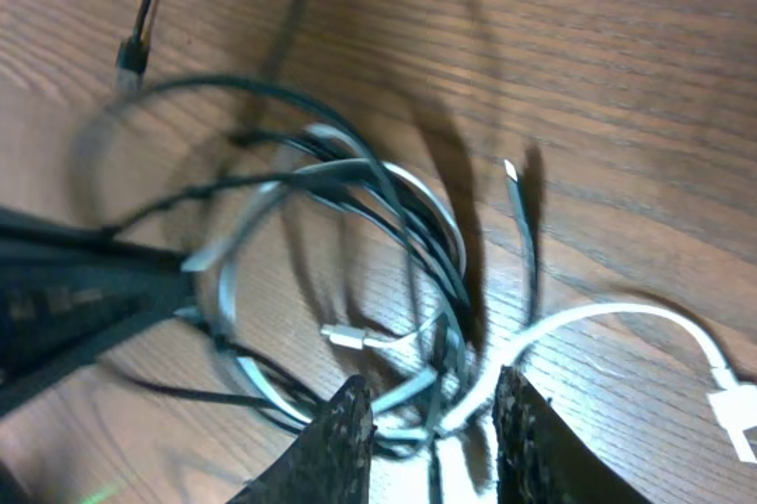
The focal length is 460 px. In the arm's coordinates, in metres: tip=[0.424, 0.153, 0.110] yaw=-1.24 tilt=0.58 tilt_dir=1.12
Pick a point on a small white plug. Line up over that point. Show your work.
Small white plug: at (742, 410)
Where the gripper would land: (536, 322)
Gap right in the picture ≈ 0.077 m
Gap up in the picture ≈ -0.028 m
Picture right, in the arm's axes = (cos(yaw), sin(yaw)) = (cos(-1.24), sin(-1.24)) = (0.325, -0.946)
Picture up, in the arm's axes = (-sin(yaw), cos(yaw)) = (0.946, 0.325)
Move = gap right × picture right + gap up × picture up = 0.077 × (0.325, -0.946) + (-0.028) × (0.946, 0.325) = (-0.001, -0.082) m
Target = tip + move = (0.424, 0.153) + (-0.001, -0.082) = (0.423, 0.071) m
Length of the move = √((-0.001)² + (-0.082)²) = 0.082 m
Lined up to begin with (within 0.02 m)? 0.082 ≥ 0.02, so no
